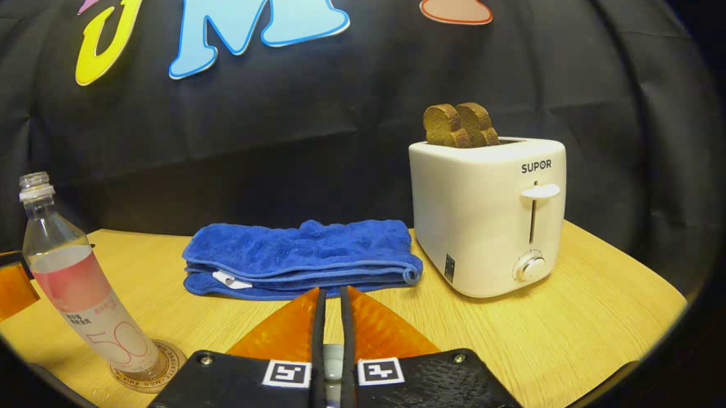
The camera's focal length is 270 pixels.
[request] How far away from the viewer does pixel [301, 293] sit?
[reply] I'd estimate 0.278 m.
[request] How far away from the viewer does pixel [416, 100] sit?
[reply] I'd estimate 0.390 m.
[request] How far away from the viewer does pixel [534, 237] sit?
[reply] I'd estimate 0.204 m.
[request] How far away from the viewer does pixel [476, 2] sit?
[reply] I'd estimate 0.331 m.
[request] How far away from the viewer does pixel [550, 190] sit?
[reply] I'd estimate 0.185 m.
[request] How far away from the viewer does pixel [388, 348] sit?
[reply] I'd estimate 0.086 m.
